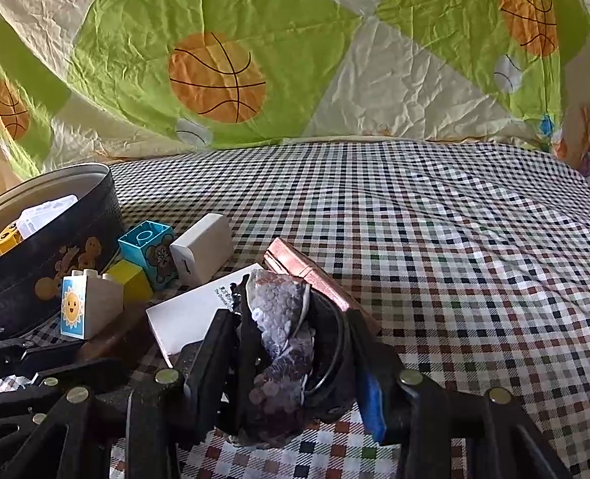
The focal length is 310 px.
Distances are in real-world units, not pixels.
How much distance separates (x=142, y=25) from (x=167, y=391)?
0.53 metres

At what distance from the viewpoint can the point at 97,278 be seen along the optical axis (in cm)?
15.3

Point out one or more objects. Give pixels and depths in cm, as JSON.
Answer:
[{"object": "carton", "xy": [203, 314], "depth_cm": 15.9}, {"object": "basketball-print sheet", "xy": [233, 42], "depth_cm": 39.4}, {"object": "speckled wrapper", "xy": [278, 334], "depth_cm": 10.0}]

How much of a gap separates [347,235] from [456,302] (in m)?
0.11

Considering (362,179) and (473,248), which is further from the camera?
(362,179)

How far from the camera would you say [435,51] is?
38.0 cm

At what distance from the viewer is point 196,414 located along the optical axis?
0.218 feet

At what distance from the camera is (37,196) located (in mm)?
331

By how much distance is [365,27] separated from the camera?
1.226ft

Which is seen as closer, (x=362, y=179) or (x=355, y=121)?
(x=362, y=179)

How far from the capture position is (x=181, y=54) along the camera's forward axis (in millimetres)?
402

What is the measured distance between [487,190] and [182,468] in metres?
0.39

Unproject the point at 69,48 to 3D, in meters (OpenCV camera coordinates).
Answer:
(-0.413, -0.352, 0.372)

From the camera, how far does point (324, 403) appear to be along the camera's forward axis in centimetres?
8.8

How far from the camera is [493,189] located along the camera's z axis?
12.40 inches

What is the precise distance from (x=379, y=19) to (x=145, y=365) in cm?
50.2

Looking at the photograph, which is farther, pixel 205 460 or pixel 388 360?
pixel 205 460

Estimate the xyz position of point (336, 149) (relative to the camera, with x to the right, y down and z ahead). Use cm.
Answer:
(6.5, -14.1, 46.9)
